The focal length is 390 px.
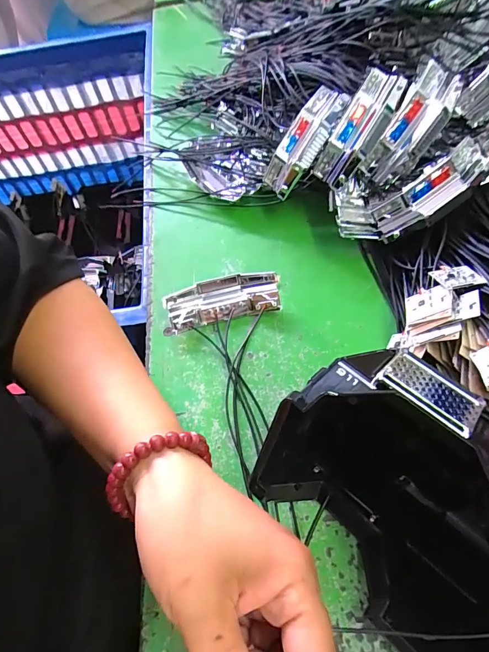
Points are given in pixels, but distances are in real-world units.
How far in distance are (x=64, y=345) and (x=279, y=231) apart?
239 mm

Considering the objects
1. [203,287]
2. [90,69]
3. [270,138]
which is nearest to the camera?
[203,287]

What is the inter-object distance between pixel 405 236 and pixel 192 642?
1.026ft

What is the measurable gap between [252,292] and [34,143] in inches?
31.07

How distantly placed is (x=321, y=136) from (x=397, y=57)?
112 millimetres

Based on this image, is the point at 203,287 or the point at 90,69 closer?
the point at 203,287

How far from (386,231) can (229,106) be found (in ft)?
0.816

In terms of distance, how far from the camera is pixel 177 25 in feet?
2.260

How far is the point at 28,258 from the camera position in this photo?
253 mm

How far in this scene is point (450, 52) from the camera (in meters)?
0.336

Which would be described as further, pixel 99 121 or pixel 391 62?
pixel 99 121

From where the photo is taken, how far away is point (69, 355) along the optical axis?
233mm

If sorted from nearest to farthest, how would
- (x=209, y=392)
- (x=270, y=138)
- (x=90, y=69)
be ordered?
(x=209, y=392), (x=270, y=138), (x=90, y=69)

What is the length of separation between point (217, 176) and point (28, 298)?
251mm

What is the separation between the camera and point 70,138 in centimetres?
86.4

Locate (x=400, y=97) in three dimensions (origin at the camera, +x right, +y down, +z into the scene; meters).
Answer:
(0.127, -0.186, 0.323)

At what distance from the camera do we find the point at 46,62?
2.499 ft

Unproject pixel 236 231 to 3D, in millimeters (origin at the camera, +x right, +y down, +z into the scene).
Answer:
(-8, -96, 400)

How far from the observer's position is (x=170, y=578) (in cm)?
14.8

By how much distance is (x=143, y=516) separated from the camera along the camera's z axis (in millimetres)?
166

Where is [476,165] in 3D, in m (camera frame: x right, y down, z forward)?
(0.185, -0.127, 0.311)

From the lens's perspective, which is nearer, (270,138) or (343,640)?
(343,640)

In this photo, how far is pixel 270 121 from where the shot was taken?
1.341ft
